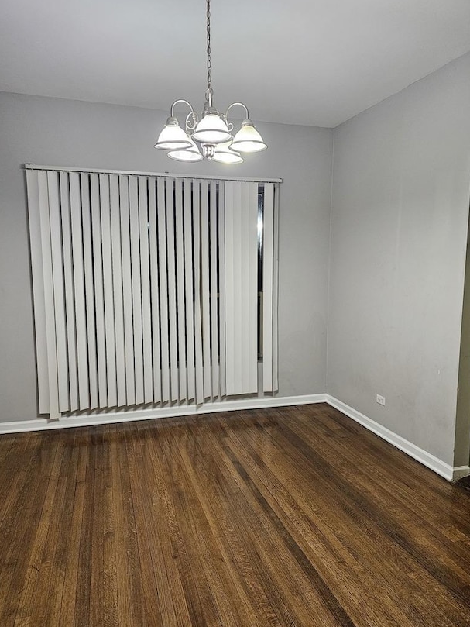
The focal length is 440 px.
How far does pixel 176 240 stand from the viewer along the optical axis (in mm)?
4192

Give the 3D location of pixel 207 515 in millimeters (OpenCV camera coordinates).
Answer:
(-164, 1221, 2677)

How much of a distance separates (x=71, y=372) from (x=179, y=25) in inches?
114

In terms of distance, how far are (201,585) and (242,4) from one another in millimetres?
2957

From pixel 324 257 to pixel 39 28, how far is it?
3.17 metres

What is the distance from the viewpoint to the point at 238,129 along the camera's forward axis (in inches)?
165

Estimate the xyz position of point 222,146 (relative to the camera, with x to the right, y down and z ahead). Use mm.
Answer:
(-67, -906, 2394)

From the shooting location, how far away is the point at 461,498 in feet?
9.43

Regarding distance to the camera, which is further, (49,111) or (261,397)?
(261,397)

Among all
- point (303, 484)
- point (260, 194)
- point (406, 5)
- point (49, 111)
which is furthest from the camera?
point (260, 194)

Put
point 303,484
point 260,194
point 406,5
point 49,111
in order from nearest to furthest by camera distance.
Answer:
point 406,5 → point 303,484 → point 49,111 → point 260,194

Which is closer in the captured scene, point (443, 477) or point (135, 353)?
point (443, 477)

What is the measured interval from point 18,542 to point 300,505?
165 cm

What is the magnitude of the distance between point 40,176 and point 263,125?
2142 mm

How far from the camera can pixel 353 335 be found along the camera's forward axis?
433 centimetres

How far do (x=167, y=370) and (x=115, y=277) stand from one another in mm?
1006

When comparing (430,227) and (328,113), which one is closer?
(430,227)

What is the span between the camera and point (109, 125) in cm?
394

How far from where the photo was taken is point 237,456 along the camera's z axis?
3506 mm

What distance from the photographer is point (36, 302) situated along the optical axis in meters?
3.90

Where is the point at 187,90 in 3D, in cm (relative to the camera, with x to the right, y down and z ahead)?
(-38, -181, 358)

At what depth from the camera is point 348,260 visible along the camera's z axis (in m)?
4.37

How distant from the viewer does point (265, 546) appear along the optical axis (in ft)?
7.84
